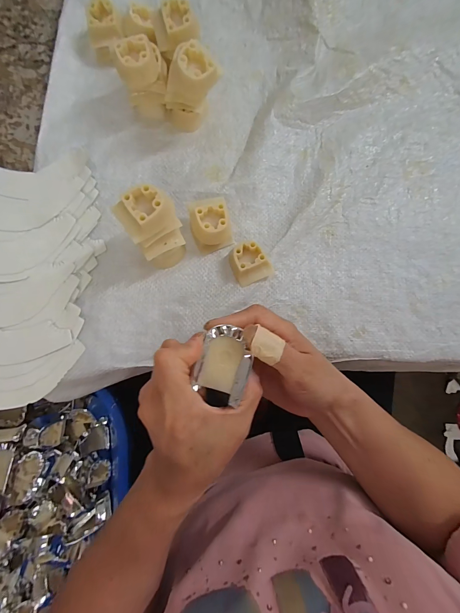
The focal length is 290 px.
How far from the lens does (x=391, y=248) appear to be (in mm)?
322

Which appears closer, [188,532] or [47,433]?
[188,532]

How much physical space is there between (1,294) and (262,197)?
276 millimetres

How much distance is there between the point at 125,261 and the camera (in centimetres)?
29.2

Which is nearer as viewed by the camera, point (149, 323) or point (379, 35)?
point (149, 323)

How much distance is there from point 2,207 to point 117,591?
341 millimetres

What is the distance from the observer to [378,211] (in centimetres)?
32.5

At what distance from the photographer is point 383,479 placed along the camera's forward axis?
0.854 feet

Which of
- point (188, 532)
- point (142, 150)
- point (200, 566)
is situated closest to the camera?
point (200, 566)

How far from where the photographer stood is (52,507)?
1.308 ft

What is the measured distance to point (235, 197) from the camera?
0.308 meters

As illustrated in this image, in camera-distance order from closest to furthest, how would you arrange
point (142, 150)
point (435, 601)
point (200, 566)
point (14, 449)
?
point (435, 601), point (200, 566), point (142, 150), point (14, 449)

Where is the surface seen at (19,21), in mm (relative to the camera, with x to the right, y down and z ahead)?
(-243, -329, 321)

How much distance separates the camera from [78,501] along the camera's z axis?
0.394 meters

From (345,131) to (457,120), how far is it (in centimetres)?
15.0

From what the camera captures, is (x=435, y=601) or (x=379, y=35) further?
(x=379, y=35)

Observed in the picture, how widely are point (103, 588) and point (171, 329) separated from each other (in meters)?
0.201

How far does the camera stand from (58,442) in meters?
0.372

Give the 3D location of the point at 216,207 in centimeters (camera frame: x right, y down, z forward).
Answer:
(-1.3, -9.7, 27.8)

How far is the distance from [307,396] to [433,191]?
11.61 inches

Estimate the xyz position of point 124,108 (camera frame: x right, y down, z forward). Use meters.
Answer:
(-0.120, -0.225, 0.318)

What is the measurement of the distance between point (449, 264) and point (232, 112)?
303 millimetres

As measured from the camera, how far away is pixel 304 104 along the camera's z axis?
0.321 meters
